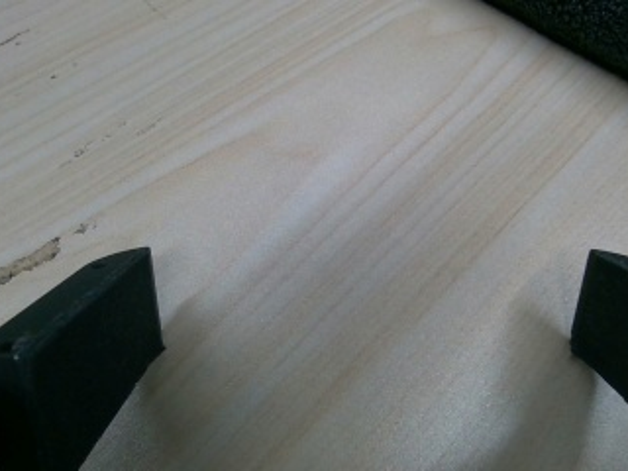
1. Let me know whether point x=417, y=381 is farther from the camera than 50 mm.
Yes
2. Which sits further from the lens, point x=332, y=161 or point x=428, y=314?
Point x=332, y=161
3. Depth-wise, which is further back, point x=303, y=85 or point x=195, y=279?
Point x=303, y=85
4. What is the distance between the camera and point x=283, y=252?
108 mm
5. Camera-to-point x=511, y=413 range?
90 mm
